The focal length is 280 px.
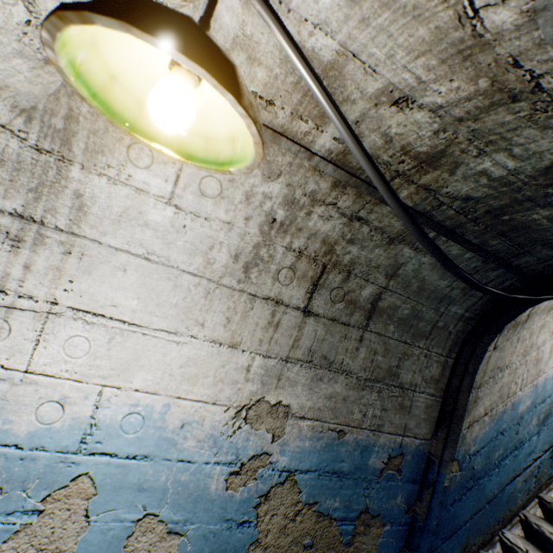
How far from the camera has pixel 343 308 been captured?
6.07 ft

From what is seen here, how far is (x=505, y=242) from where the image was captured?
164 centimetres

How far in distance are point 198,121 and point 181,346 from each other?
1135mm

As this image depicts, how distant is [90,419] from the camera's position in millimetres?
1377

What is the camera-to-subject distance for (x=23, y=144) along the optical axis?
1159 mm

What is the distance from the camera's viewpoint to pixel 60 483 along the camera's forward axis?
4.39 feet

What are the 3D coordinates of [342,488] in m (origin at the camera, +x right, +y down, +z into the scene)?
(0.46, 1.48, 1.92)

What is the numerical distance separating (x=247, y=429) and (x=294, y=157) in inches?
60.9

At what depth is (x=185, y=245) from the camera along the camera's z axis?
58.2 inches

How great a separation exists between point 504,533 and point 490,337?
192 centimetres

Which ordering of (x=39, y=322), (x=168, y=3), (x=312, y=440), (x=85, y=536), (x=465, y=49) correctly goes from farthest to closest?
1. (x=312, y=440)
2. (x=85, y=536)
3. (x=39, y=322)
4. (x=168, y=3)
5. (x=465, y=49)

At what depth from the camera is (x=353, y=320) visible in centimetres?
189

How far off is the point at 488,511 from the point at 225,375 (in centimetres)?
284

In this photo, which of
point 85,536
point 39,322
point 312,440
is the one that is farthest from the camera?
point 312,440

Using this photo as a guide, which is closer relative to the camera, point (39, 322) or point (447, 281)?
point (39, 322)

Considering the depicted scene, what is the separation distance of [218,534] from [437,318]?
203 centimetres

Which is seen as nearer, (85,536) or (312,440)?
(85,536)

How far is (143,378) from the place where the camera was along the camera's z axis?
146 cm

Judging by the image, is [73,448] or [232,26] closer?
[232,26]

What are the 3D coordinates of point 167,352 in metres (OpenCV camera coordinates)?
(-0.59, 0.41, 1.50)

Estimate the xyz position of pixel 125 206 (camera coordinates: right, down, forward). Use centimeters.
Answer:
(-74, -34, 136)

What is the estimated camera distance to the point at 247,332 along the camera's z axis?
1.65 metres

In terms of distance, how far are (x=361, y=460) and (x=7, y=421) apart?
2.08 m
